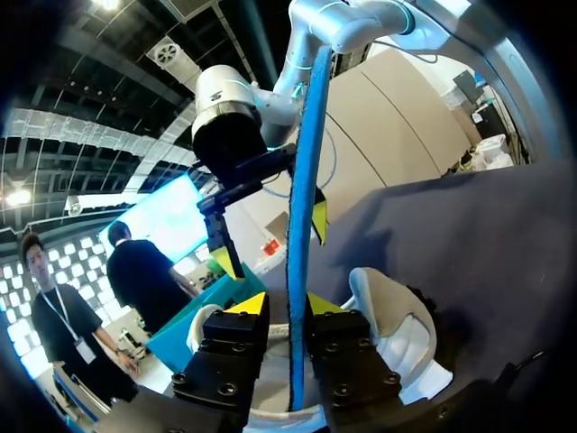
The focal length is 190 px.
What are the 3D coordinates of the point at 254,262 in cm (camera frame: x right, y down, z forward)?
(-44.5, 56.7, 256.6)

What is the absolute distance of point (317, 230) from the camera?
17.1cm

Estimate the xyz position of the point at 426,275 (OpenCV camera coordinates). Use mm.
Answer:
(185, 72, 195)

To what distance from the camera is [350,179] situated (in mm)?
2044

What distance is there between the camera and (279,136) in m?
0.358

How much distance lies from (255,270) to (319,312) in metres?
1.890

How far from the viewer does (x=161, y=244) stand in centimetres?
129.2

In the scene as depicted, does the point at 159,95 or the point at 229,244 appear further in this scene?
the point at 159,95

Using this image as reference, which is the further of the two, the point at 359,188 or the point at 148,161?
the point at 148,161

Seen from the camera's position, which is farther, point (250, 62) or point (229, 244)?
point (250, 62)

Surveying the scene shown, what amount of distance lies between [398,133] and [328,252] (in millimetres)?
2095

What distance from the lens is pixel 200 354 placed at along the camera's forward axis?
2.26 inches

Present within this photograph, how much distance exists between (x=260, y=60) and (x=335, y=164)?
4833 mm

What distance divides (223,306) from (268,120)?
1.357ft

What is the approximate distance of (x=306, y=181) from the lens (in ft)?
0.213

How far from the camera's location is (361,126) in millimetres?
1906

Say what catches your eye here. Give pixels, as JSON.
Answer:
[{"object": "insole", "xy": [303, 180]}]

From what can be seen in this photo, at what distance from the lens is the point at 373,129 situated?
1.887m
